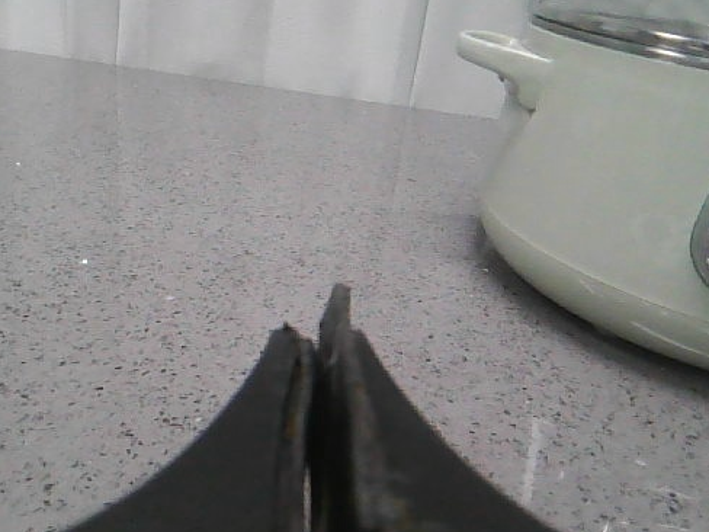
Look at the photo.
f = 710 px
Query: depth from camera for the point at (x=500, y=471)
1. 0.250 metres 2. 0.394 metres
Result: 1
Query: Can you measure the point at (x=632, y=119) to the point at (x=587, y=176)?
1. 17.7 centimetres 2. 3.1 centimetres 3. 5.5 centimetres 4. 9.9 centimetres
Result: 2
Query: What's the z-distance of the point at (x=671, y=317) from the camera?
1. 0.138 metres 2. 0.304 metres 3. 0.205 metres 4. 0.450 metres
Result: 2
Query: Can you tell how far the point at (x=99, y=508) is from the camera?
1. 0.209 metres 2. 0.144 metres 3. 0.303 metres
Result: 1
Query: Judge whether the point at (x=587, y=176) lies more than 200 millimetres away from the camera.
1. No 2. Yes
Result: 2
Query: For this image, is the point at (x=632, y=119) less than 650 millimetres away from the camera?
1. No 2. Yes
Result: 2
